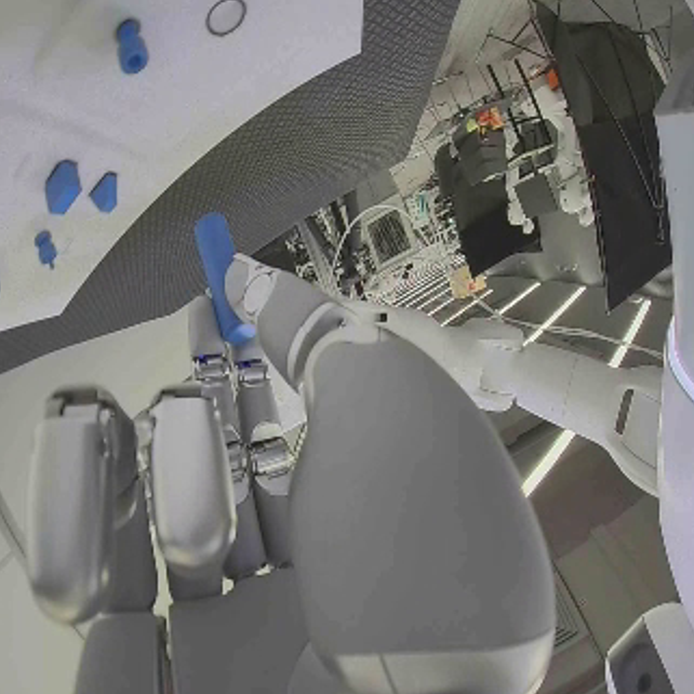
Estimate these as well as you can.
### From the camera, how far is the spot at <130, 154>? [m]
Approximately 0.152 meters.

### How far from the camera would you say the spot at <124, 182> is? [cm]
Approximately 17.1 centimeters.

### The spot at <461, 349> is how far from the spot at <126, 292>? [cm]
Approximately 49.2 centimeters.

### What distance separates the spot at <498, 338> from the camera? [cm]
Approximately 40.6 centimeters.

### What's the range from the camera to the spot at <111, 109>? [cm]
Approximately 11.1 centimeters.

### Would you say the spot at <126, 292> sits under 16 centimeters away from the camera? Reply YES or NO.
NO.

